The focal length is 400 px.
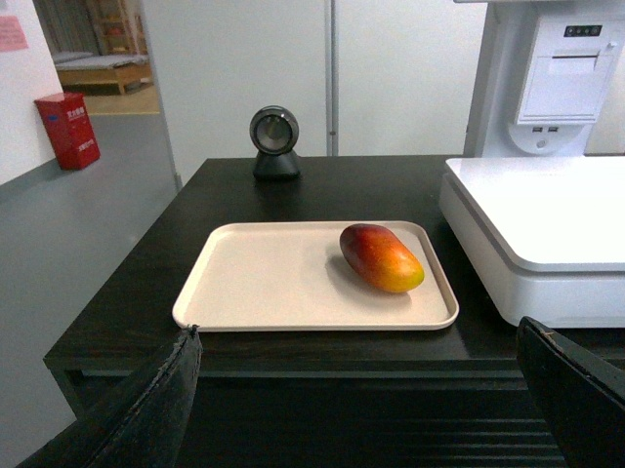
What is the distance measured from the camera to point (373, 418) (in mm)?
392

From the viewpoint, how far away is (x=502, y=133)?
0.627m

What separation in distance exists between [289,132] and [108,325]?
0.458 m

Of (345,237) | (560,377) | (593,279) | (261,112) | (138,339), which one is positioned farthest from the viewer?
(261,112)

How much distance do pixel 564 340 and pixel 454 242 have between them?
18.37 inches

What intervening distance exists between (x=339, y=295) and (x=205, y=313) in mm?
147

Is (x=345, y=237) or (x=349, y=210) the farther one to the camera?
(x=349, y=210)

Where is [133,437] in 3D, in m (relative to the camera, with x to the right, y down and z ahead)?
(-0.032, 0.033, 0.066)

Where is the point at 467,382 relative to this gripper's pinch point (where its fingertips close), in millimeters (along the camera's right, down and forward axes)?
(130, 110, 270)

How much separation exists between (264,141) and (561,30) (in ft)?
1.590

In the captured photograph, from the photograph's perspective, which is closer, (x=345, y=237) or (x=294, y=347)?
(x=294, y=347)

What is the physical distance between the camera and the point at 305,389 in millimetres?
379

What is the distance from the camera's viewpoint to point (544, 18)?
52.0 centimetres

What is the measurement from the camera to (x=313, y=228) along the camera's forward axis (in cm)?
57.5

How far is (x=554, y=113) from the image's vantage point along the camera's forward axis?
58.0 centimetres

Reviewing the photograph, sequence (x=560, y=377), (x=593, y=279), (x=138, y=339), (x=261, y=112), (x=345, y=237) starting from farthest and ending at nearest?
1. (x=261, y=112)
2. (x=345, y=237)
3. (x=138, y=339)
4. (x=593, y=279)
5. (x=560, y=377)

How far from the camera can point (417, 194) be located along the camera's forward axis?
676 mm

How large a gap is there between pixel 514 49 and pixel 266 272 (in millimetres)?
475

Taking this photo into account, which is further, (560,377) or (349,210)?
(349,210)

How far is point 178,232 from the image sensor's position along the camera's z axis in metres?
0.586

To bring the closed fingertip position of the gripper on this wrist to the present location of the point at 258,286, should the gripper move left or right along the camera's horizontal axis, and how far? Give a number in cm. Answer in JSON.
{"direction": "left", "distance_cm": 8.2}

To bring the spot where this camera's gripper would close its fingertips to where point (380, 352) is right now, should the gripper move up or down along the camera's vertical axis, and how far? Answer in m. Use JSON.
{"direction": "down", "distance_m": 0.082}

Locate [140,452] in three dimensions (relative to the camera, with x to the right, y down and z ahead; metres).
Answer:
(-0.029, 0.034, 0.063)

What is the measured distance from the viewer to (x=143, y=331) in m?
0.405

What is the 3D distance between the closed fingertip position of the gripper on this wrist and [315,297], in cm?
34.4

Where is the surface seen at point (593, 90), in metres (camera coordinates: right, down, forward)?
(0.392, -0.220, 0.564)

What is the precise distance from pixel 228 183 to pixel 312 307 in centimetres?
39.7
